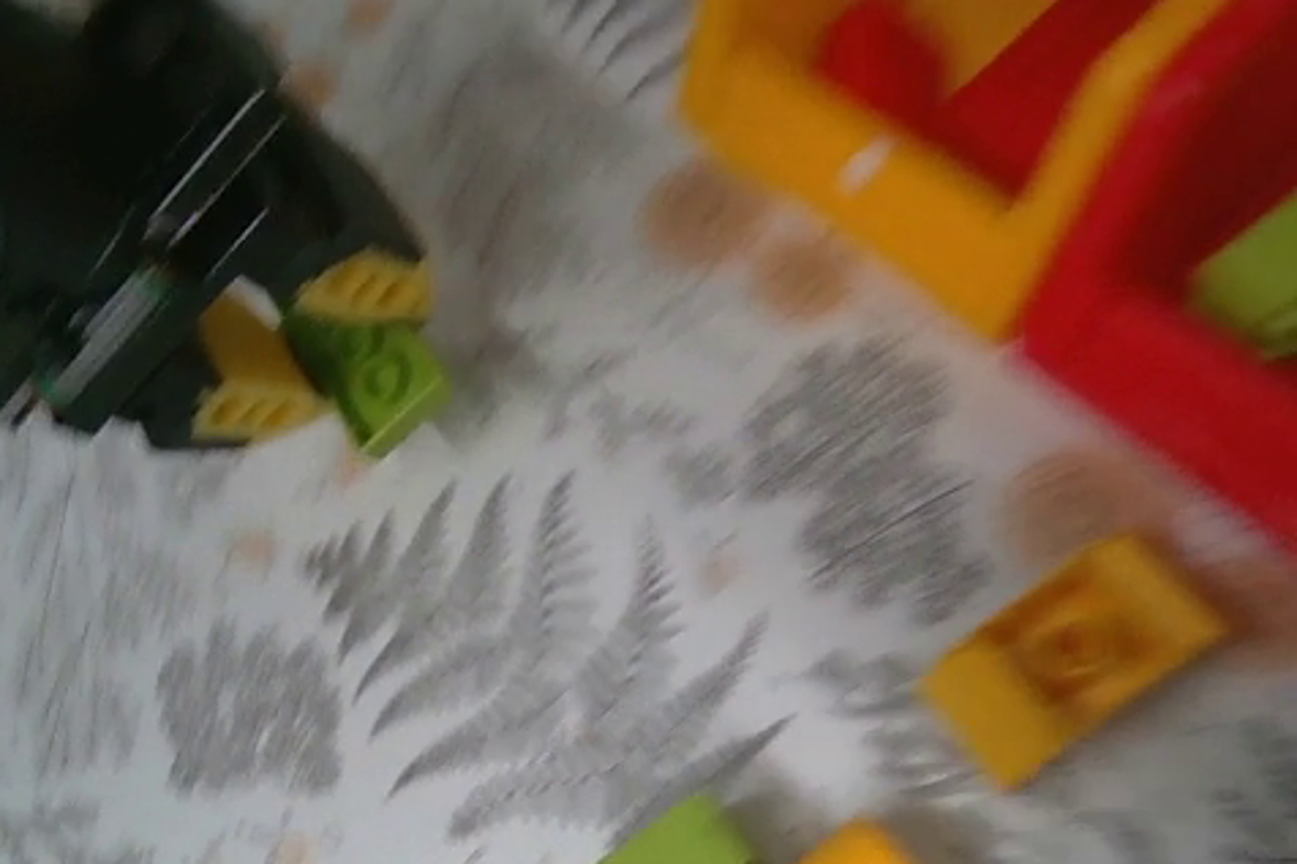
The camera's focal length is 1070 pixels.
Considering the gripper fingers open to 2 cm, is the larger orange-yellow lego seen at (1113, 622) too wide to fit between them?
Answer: yep
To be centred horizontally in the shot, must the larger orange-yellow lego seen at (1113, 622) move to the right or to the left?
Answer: left
